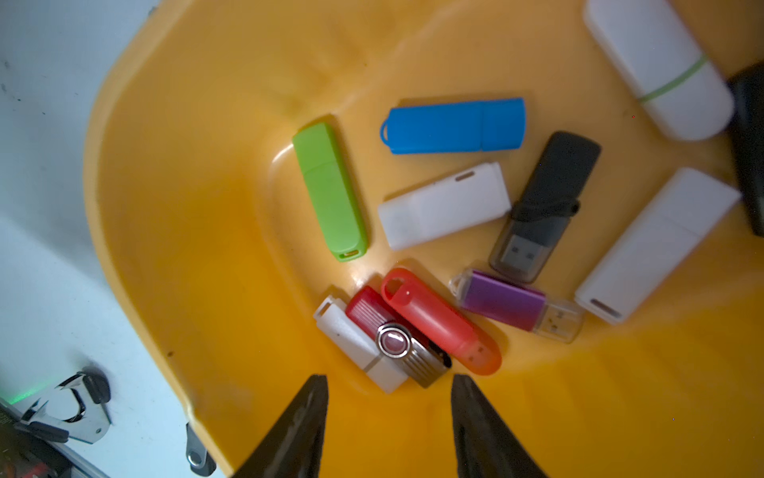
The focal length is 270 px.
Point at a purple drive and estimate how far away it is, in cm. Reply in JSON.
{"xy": [518, 306], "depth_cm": 11.8}
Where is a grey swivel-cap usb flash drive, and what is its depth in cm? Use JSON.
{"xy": [547, 204], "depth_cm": 10.6}
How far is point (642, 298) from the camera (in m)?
0.107
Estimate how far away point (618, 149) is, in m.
0.098
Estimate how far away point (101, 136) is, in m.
0.076
